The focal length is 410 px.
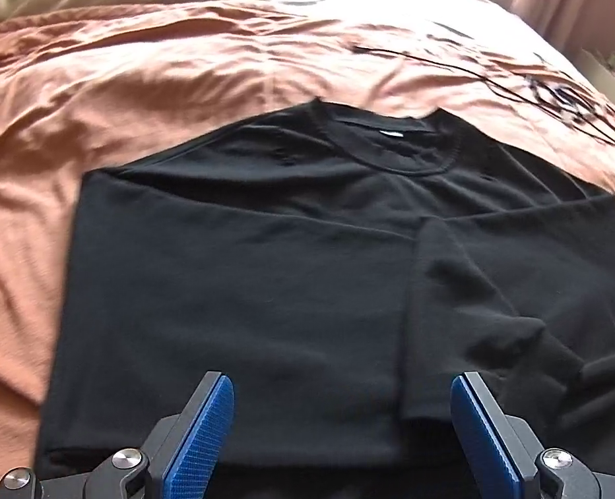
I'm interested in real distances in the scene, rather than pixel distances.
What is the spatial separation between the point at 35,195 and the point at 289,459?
13.50 inches

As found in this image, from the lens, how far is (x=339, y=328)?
0.933 feet

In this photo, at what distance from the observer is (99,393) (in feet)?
0.74

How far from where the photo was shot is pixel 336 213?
0.36 metres

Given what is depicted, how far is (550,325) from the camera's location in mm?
300

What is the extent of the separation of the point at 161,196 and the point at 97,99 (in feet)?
0.58

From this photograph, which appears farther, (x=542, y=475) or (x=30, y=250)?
(x=30, y=250)

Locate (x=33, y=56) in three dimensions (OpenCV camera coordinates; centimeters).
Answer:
(-42.2, -29.9, 46.6)

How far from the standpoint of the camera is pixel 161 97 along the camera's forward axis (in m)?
0.42

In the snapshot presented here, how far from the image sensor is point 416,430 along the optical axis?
232 mm

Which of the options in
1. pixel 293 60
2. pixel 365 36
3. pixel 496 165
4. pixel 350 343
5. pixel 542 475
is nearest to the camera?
pixel 542 475

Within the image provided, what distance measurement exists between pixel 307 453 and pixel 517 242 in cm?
29.2

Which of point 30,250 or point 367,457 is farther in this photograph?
point 30,250

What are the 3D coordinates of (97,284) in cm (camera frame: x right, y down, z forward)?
(-15.9, 2.4, 27.9)

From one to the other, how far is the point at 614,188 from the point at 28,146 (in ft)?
2.47

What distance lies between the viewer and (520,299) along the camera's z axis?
319 millimetres

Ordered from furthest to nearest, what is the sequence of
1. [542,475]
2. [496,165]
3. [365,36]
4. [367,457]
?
[365,36]
[496,165]
[367,457]
[542,475]

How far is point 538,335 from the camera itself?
11.27 inches

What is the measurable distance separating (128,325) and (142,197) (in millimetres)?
127

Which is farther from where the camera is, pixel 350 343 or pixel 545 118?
pixel 545 118

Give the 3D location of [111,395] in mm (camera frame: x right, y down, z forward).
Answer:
(-127, 90, 227)

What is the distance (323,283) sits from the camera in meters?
0.31

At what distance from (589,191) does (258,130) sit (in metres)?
0.42
